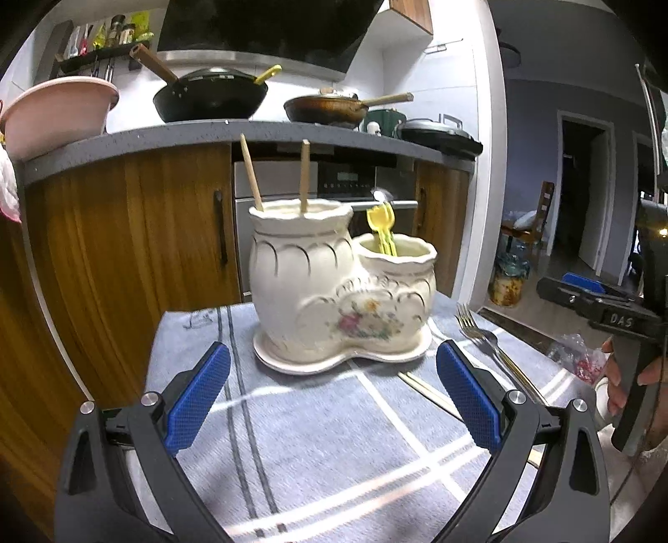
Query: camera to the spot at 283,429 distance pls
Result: about 17.4 centimetres
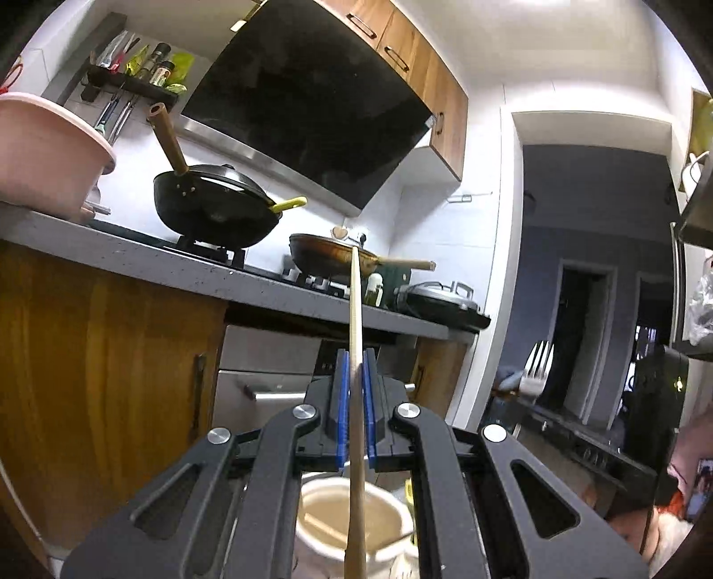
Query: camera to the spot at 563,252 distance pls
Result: about 286.6 centimetres
